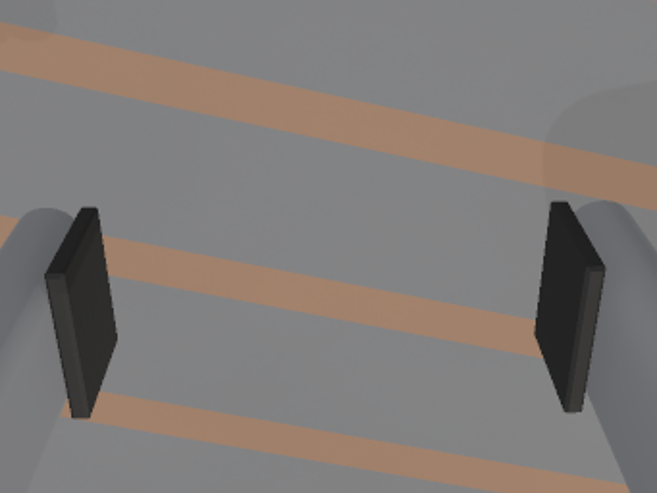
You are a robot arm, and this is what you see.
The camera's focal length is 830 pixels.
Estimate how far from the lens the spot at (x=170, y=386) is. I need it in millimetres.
~194 millimetres
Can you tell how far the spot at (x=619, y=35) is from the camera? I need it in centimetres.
~15.6 centimetres
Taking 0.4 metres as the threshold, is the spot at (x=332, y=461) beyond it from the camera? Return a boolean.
false
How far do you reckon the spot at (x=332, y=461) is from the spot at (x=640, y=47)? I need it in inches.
~4.7 inches
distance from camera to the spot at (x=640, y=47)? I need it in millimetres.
~157 millimetres
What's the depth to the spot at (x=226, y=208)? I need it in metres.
~0.172 metres
